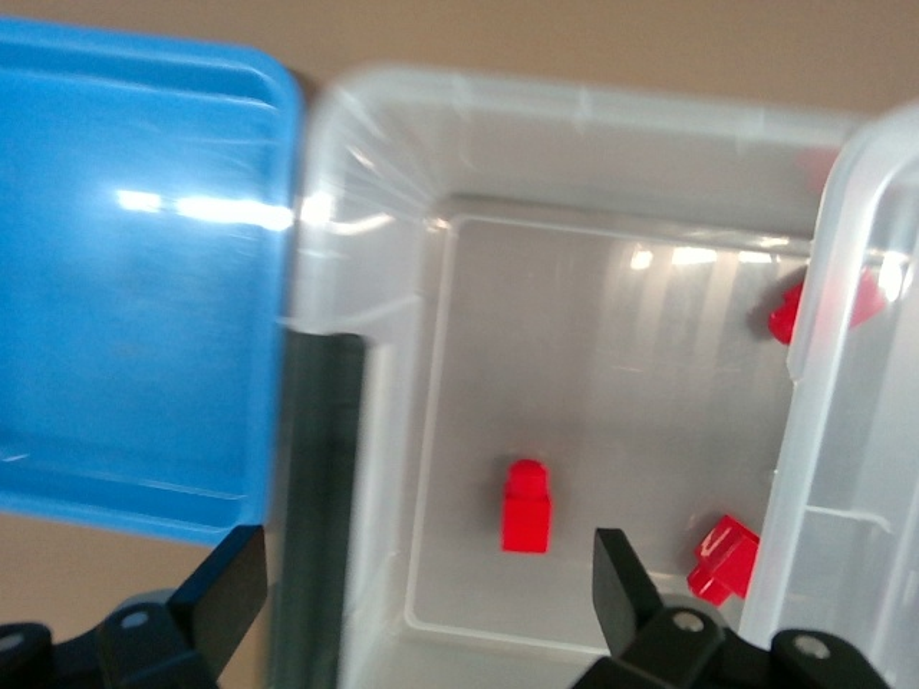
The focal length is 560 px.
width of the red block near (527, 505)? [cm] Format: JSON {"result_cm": 3.2}
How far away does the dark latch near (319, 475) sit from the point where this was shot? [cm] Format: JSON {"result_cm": 22.0}
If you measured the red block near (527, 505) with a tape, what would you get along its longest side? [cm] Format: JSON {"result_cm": 6.0}
